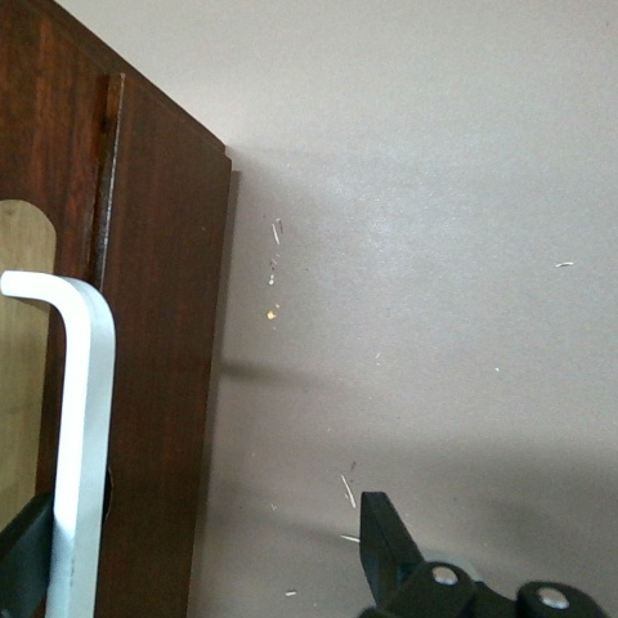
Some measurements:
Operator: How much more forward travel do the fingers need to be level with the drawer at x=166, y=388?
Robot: 2.6 inches
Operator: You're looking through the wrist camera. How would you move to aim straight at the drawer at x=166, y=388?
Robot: left: 1.0 inches, up: 0.9 inches
